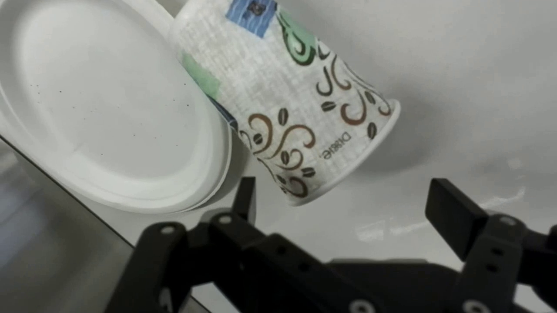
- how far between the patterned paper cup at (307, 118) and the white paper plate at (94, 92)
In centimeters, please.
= 21.4
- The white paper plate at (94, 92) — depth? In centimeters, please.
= 27.3
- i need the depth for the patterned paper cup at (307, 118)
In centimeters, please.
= 15.2
